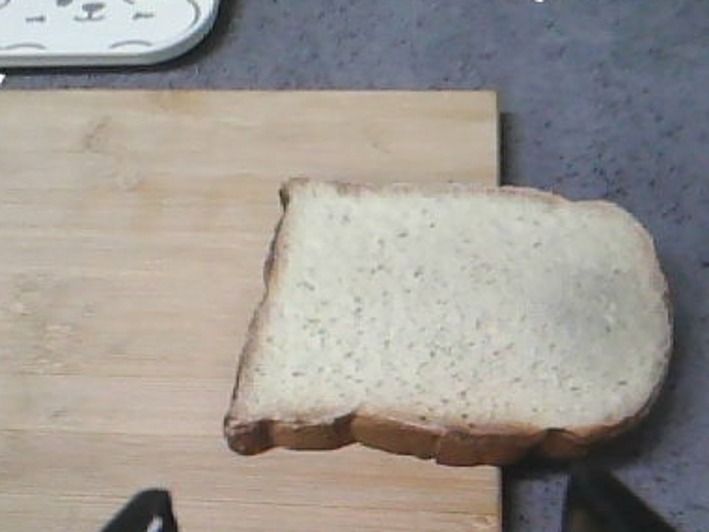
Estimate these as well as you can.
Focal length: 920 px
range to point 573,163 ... 15.5 in
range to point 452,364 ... 11.7 in
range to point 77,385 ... 12.7 in
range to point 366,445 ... 11.8 in
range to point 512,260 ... 12.6 in
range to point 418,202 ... 13.4 in
